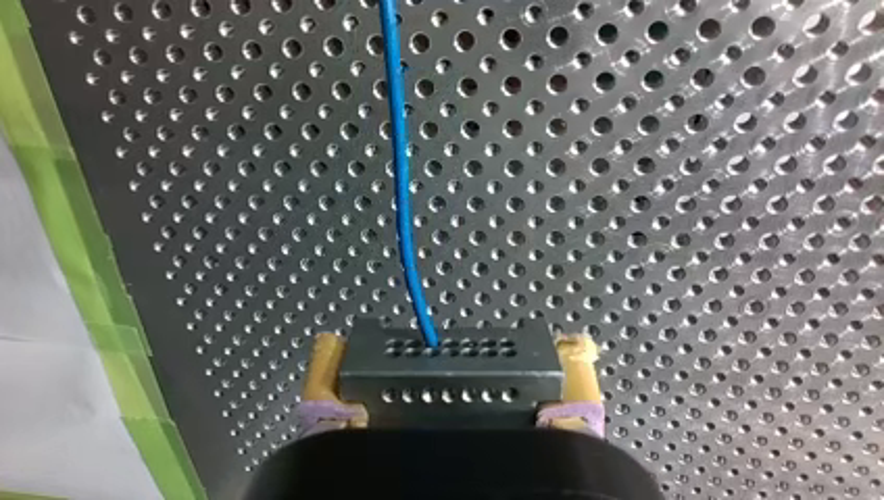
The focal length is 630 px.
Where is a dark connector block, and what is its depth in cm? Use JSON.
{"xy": [449, 361], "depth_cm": 11.6}
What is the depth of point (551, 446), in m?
0.08
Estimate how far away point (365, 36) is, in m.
0.28
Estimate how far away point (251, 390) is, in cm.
42.9
